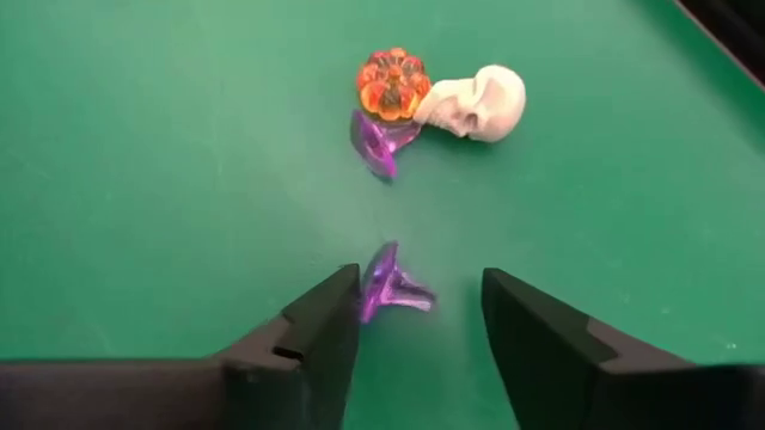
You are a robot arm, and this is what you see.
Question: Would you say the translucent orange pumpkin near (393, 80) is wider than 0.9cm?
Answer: yes

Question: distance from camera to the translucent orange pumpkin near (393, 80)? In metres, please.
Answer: 0.126m

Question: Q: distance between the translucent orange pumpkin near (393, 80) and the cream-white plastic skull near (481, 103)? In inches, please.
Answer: 1.2in

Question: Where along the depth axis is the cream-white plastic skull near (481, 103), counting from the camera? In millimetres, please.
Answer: 116mm

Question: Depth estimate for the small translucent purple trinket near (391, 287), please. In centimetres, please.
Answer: 11.4cm

